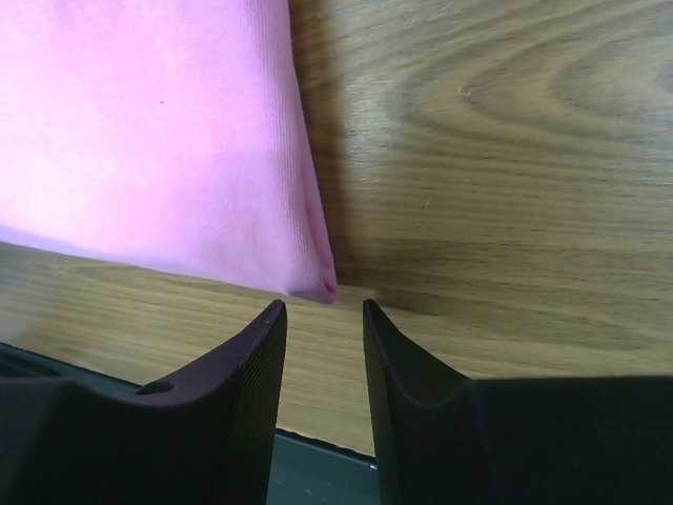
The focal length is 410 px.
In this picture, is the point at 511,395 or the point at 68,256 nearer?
the point at 511,395

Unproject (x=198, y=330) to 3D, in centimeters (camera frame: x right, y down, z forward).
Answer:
(-7.6, 4.1, 22.2)

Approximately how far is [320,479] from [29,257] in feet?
0.76

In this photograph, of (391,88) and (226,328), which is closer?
(391,88)

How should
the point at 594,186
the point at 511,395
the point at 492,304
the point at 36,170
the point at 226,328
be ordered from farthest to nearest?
1. the point at 226,328
2. the point at 36,170
3. the point at 492,304
4. the point at 594,186
5. the point at 511,395

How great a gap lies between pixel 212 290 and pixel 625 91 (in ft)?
0.56

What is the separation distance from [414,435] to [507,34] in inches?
3.41

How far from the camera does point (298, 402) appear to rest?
223 mm

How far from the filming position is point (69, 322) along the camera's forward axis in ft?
0.95

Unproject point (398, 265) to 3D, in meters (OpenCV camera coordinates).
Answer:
(0.020, 0.004, 0.141)

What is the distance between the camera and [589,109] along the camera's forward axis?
0.303ft

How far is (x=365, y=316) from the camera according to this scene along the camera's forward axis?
13.3 centimetres

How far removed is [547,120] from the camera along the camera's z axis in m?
0.10

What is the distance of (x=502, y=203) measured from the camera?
11.3 cm

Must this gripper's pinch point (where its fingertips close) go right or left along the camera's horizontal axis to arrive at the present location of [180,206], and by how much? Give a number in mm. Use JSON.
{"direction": "left", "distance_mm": 48}

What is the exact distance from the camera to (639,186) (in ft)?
0.32

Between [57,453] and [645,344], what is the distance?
14.3 centimetres

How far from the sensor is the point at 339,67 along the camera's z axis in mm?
110

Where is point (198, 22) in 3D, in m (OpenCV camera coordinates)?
(-0.035, -0.058, 0.103)

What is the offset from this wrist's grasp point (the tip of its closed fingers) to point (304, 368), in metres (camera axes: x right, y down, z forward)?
(-0.011, 0.036, 0.053)

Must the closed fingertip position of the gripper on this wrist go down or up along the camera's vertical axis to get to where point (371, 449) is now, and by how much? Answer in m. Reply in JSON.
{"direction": "down", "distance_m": 0.085}

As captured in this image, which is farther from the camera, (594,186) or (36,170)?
(36,170)

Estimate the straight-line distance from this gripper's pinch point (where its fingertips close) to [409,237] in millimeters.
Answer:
42

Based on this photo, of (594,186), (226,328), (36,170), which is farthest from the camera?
(226,328)

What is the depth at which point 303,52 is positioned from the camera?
111 millimetres

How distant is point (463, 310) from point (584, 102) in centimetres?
7.3

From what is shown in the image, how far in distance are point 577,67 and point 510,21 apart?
0.058 ft
